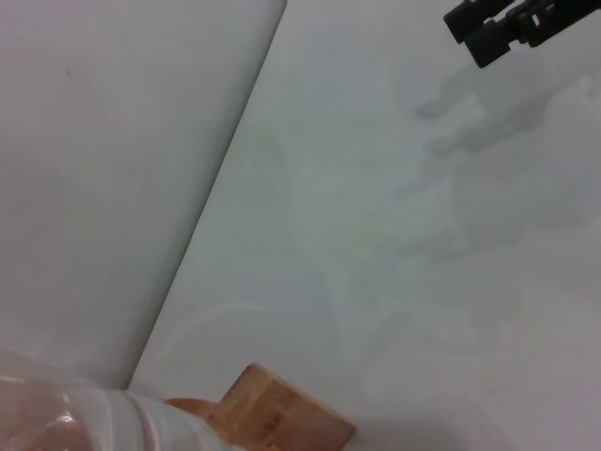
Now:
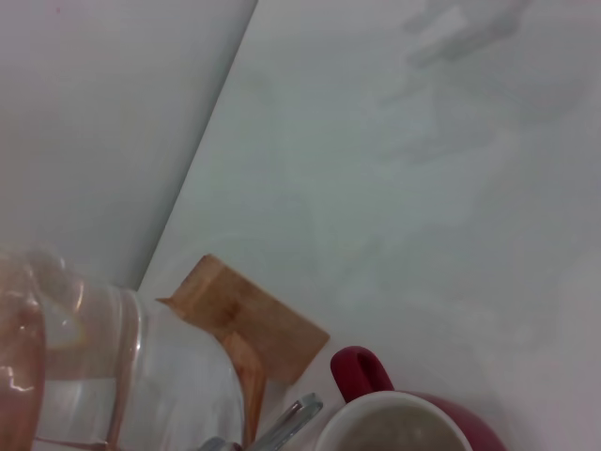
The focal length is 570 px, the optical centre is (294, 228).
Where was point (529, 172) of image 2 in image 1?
[564, 260]
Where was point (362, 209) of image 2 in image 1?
[386, 287]
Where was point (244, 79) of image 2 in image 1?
[254, 138]
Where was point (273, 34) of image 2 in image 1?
[285, 92]
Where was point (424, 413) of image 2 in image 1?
out of view
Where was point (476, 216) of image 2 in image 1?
[511, 304]
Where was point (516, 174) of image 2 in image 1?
[551, 261]
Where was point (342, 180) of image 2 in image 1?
[363, 254]
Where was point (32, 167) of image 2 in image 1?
[37, 239]
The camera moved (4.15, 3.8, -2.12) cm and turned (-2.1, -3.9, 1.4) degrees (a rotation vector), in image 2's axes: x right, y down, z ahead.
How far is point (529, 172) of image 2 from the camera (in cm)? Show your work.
Same point in image 1: (564, 260)
Lens distortion: small
With the camera's turn undone = (564, 260) rotated by (2.1, 3.9, -1.4) degrees = (613, 233)
Disparity in x = 613 - 529 = 84 px
Pixels from centre = 613 - 294 = 319 px
Depth = (focal length * move right - pixels from centre * move ahead) / disparity = (570 * 4.15 - 319 * (-2.12)) / 84 = (2365.5 - (-676.28)) / 84 = 3041.78 / 84 = 36.2 cm
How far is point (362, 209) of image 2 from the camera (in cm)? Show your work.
Same point in image 1: (386, 287)
Lens distortion: small
With the camera's turn undone = (386, 287) rotated by (2.1, 3.9, -1.4) degrees = (427, 264)
Disparity in x = 427 - 362 = 65 px
Pixels from centre = 427 - 294 = 133 px
Depth = (focal length * move right - pixels from centre * move ahead) / disparity = (570 * 4.15 - 133 * (-2.12)) / 65 = (2365.5 - (-281.96)) / 65 = 2647.46 / 65 = 40.7 cm
